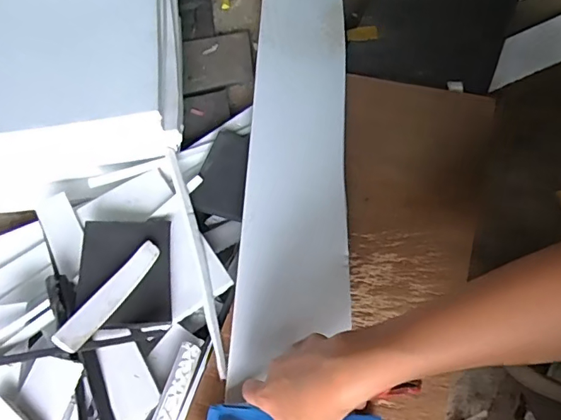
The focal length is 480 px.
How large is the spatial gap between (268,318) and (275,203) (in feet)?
0.439

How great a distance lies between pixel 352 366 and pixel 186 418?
224mm

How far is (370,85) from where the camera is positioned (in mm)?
641

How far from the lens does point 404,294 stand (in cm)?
49.9

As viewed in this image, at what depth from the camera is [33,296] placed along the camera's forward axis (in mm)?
559

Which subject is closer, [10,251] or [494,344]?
[494,344]

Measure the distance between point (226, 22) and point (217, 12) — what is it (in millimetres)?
25

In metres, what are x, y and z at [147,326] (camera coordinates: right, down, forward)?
(-0.135, 0.118, 0.498)

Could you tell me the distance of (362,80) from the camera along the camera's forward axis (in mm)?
647

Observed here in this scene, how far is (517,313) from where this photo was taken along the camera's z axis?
26.6cm

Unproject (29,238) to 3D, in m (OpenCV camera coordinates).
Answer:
(-0.303, 0.035, 0.591)

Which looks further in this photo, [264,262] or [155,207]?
[155,207]

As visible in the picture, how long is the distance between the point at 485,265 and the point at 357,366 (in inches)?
14.23

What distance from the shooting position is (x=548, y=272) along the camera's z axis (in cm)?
26.1

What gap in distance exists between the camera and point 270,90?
658mm

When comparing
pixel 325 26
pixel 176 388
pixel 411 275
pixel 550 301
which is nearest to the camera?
pixel 550 301

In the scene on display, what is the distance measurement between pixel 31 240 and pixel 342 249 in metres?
0.373

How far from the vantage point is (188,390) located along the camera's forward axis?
18.31 inches

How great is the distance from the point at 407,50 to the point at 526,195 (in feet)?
0.915

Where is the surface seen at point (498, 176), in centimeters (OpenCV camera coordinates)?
(28.2, -4.3, 62.1)

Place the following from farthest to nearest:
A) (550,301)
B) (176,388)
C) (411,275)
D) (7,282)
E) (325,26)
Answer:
1. (325,26)
2. (7,282)
3. (411,275)
4. (176,388)
5. (550,301)

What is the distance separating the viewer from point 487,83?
765 millimetres

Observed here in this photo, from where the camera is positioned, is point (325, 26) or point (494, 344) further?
point (325, 26)
